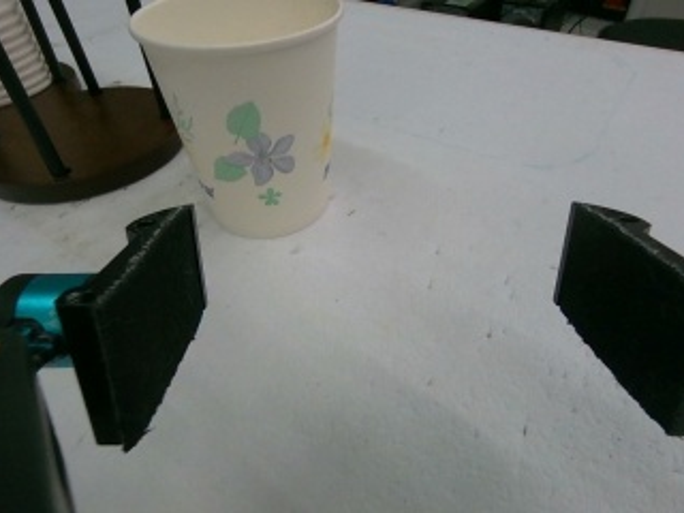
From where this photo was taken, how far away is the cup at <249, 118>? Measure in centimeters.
~15.1 centimeters.
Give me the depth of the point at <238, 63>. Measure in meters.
~0.136 meters.
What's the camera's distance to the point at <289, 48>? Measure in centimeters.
~13.8 centimeters.
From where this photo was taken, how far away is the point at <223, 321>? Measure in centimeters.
~15.9 centimeters.
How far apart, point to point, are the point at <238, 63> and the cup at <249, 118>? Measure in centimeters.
~1.9 centimeters.
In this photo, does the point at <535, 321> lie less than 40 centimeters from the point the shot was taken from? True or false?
True.
